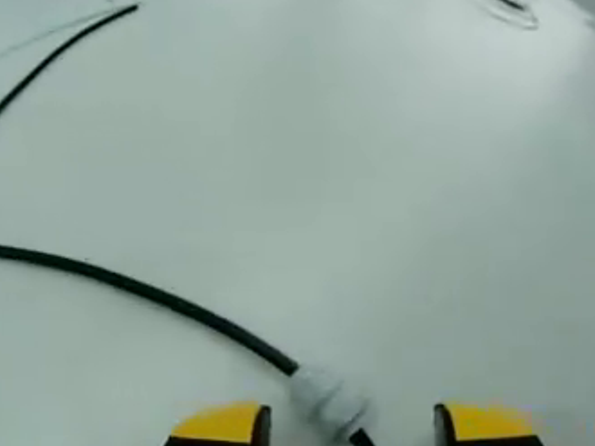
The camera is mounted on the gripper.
how much behind point (388, 425) is point (193, 89)
(in m) Just the number. -> 0.116
Measure the straight-line distance from point (408, 42) to the worktop at (363, 105). (in m) Just the number. -> 0.151
In three-dimensional space, how far apart are point (193, 89) and point (338, 60) (m)? Just the number. -> 0.127
Quick one: how much further out is point (338, 60) than point (87, 315) (m)? Just the number. -> 0.156
What's the depth of the worktop at (363, 105) in this frame (m)? Just the number. -> 0.267
